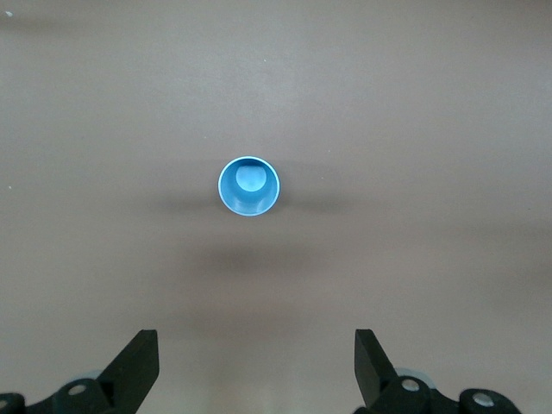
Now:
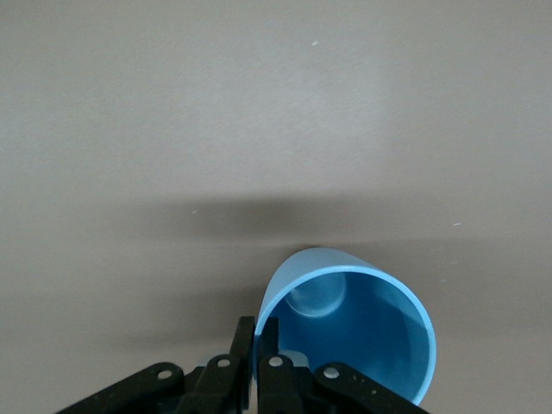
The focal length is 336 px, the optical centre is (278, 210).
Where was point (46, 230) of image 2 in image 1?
[130, 140]
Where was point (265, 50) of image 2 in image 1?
[241, 58]
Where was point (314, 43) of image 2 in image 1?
[264, 57]
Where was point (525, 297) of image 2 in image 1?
[362, 186]
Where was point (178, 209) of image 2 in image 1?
[196, 132]
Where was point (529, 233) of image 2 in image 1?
[364, 154]
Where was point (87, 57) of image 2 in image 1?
[156, 56]
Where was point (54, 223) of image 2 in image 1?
[135, 136]
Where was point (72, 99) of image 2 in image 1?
[147, 76]
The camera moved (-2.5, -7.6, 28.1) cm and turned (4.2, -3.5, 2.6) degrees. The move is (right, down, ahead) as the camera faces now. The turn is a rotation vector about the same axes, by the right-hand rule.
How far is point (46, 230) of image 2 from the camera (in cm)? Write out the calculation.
In image 1: (130, 140)
Lens distortion: small
With the camera's turn undone = (130, 140) rotated by (-4.2, 3.5, -2.6) degrees = (153, 173)
Disparity in x = 153 − 46 = 107 px
Pixels from centre = 153 − 278 = -125 px
Depth = (focal length × move right − pixels from centre × move ahead) ÷ disparity = (336 × (-2.5) − (-125) × 28.1) ÷ 107 = (-840 − (-3512.5)) ÷ 107 = 2672.5 ÷ 107 = 25.0 cm
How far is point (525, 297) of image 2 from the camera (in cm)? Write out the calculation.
In image 1: (362, 186)
Lens distortion: small
With the camera's turn undone = (362, 186) rotated by (-4.2, 3.5, -2.6) degrees = (383, 206)
Disparity in x = 383 − 525 = -142 px
Pixels from centre = 383 − 278 = 105 px
Depth = (focal length × move right − pixels from centre × move ahead) ÷ disparity = (336 × (-2.5) − 105 × 28.1) ÷ (-142) = (-840 − 2950.5) ÷ (-142) = -3790.5 ÷ (-142) = 26.7 cm
